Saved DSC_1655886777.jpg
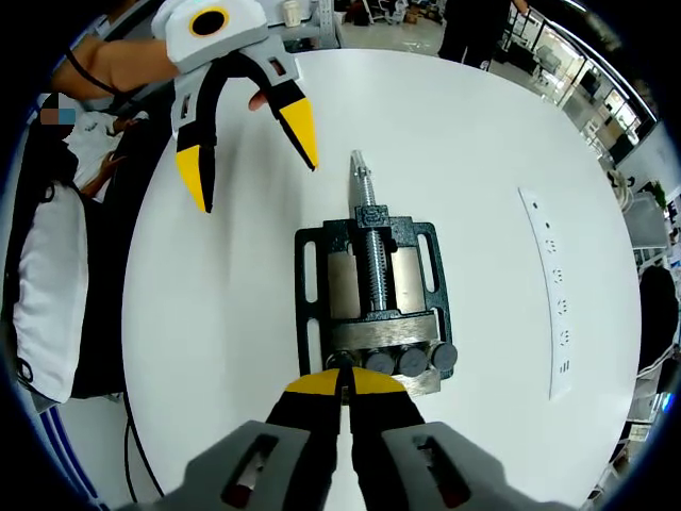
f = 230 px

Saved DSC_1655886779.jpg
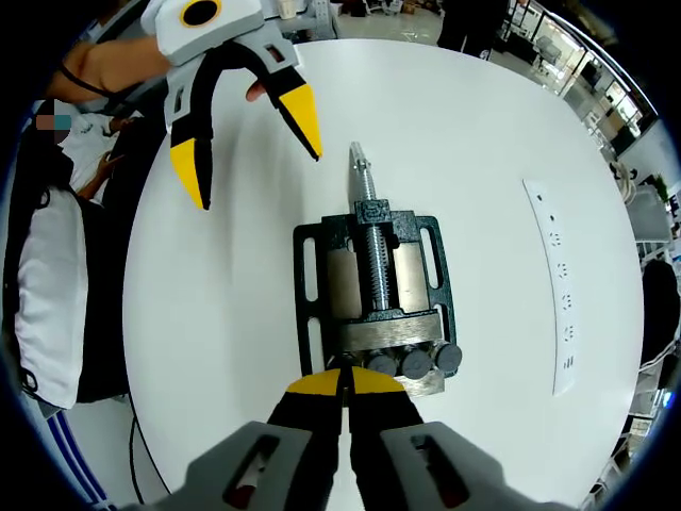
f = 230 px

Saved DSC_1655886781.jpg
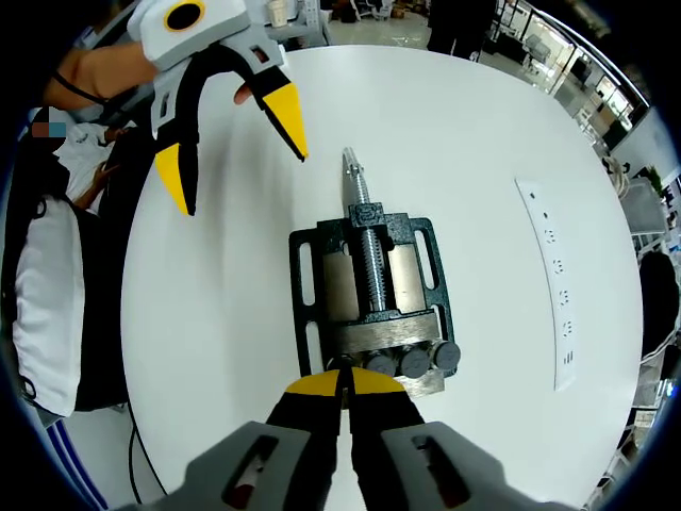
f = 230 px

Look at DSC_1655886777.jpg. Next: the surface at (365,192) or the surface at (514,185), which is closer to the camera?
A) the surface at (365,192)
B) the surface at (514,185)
A)
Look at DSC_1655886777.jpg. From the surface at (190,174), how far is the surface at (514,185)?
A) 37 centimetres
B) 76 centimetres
A)
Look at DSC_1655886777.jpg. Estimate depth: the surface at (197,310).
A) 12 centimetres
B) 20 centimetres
B)
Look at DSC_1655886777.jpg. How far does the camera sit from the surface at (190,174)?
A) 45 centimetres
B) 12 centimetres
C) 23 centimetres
B)
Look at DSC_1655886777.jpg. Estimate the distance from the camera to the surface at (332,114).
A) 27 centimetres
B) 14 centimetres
A)
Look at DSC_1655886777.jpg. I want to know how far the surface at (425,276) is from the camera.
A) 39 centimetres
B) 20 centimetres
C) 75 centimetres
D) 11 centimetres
B)
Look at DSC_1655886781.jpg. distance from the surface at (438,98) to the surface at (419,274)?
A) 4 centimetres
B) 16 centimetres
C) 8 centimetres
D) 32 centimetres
D)
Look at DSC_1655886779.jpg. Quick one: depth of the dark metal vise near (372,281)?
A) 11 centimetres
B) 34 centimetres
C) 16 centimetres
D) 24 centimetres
C)
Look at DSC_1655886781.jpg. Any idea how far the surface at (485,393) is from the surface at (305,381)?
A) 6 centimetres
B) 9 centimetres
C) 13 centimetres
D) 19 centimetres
D)
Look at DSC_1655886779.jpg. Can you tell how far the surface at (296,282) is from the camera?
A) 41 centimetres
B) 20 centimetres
B)
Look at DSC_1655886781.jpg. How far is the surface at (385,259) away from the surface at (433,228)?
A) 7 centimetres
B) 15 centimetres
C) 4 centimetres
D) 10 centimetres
A)
